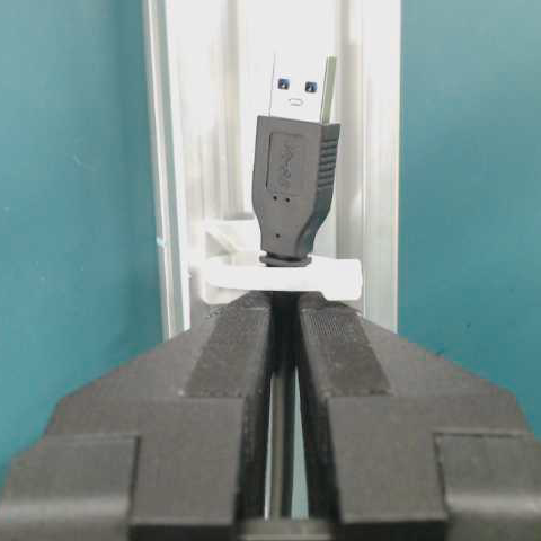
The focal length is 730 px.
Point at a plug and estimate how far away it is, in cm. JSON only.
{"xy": [295, 149], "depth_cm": 12.7}
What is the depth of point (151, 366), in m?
0.10
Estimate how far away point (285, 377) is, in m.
0.13
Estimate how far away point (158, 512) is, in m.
0.08
